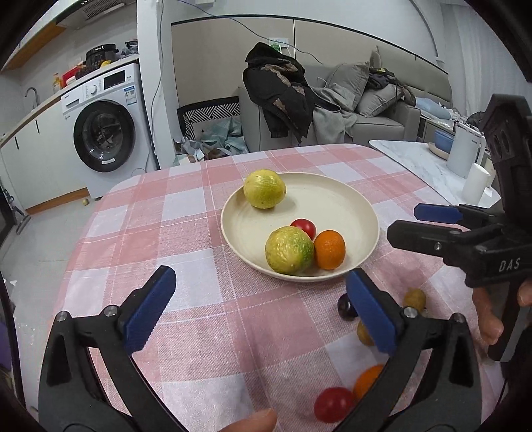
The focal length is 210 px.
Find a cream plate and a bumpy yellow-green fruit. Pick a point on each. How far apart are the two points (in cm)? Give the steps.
Cream plate: pixel (322, 200), depth: about 29.8 cm
Bumpy yellow-green fruit: pixel (265, 189), depth: about 24.9 cm
Difference in the image plane: about 8.8 cm
Depth difference = 29.8 - 24.9 = 4.9 cm
Straight-line distance = sqrt(difference in the image plane^2 + depth difference^2) = sqrt(8.8^2 + 4.9^2) = 10.1 cm
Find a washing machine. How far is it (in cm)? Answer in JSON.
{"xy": [104, 111], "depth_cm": 86.4}
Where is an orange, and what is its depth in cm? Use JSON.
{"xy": [329, 245], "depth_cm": 18.5}
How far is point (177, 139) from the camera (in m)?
1.33
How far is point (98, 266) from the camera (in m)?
0.20
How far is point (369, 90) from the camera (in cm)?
130.4
